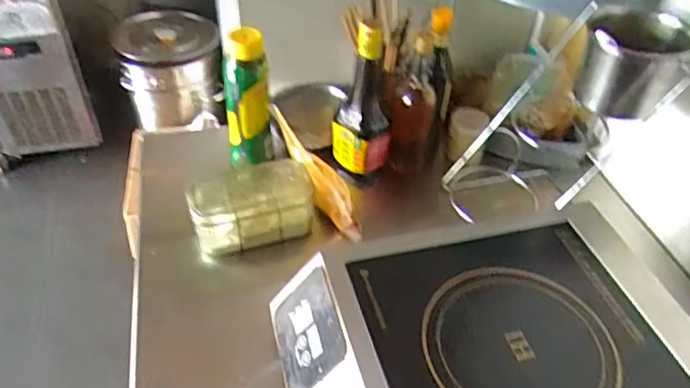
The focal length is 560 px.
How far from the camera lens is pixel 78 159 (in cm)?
217.3

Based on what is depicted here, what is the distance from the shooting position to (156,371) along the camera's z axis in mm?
913

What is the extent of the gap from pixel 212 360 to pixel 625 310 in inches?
24.30

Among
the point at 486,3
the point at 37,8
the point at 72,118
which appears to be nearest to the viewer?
the point at 486,3

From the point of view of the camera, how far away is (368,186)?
3.256 ft

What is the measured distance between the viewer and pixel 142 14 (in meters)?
2.041

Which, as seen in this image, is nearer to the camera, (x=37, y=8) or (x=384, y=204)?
(x=384, y=204)

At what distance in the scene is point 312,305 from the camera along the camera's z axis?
0.656m

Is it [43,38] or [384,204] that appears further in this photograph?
[43,38]

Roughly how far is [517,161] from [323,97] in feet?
1.261

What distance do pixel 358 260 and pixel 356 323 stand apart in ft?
0.276

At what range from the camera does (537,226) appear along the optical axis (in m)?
0.738

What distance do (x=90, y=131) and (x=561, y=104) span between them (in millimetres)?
1762

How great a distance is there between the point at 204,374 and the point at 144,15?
5.103ft

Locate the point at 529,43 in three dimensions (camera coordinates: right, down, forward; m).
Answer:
(0.369, -0.301, 1.117)

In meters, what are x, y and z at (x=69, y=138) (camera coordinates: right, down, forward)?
(-1.003, -0.202, 2.033)

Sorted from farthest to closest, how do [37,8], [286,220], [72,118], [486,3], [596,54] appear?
1. [72,118]
2. [37,8]
3. [486,3]
4. [286,220]
5. [596,54]

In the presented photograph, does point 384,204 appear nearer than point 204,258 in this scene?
No

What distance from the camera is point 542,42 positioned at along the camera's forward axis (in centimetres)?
113.0

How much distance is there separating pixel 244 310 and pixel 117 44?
1560 mm

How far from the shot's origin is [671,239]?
0.861 meters

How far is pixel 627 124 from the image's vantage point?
740mm

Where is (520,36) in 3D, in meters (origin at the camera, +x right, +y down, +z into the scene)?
(0.342, -0.308, 1.088)
